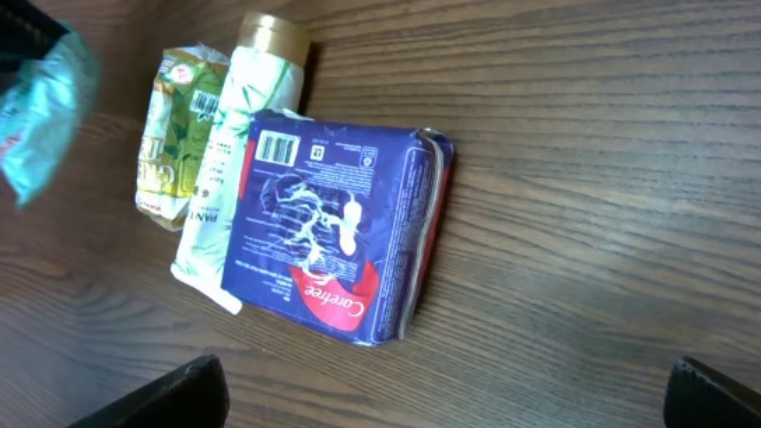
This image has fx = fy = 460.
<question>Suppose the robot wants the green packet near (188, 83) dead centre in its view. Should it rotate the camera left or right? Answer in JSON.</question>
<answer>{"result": "left"}</answer>
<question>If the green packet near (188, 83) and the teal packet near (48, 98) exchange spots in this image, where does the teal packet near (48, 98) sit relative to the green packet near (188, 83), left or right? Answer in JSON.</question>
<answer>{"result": "right"}</answer>
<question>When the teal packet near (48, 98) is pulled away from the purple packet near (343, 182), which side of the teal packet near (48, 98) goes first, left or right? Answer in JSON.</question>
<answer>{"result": "left"}</answer>
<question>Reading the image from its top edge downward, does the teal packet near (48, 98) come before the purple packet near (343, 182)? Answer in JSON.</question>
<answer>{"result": "yes"}</answer>
